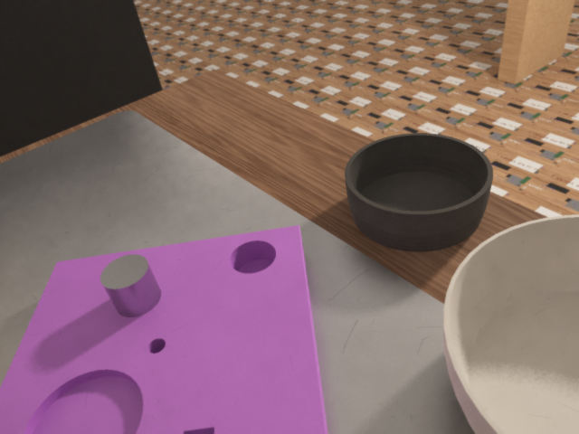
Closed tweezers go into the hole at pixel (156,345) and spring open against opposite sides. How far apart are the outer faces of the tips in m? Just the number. 0.008
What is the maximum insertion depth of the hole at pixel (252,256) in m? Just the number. 0.013
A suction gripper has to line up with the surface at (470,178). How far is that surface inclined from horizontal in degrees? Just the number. 83
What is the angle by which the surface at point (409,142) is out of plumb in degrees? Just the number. 1
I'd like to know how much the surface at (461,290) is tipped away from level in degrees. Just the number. 82
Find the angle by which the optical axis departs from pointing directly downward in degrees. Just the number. 51
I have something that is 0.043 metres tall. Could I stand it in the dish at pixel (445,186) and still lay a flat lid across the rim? no
